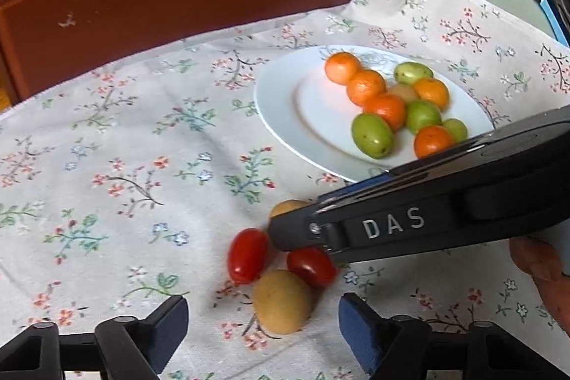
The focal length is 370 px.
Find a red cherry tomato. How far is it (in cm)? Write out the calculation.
Position in the image: (246, 258)
Edge pixels: (241, 283), (253, 228)
Span in pixels = sqrt((253 - 241)^2 + (283 - 228)^2) = 56 px
Physical span ≈ 2.9 cm
Distance = focal length * physical span / span in pixels = 370 * 2.9 / 56 = 19.2 cm
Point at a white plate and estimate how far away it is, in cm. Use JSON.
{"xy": [308, 111], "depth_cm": 27.7}
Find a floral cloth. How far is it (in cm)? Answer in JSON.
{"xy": [105, 197], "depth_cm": 22.5}
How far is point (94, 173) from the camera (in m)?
0.24
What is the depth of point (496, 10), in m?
0.29
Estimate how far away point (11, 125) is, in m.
0.26
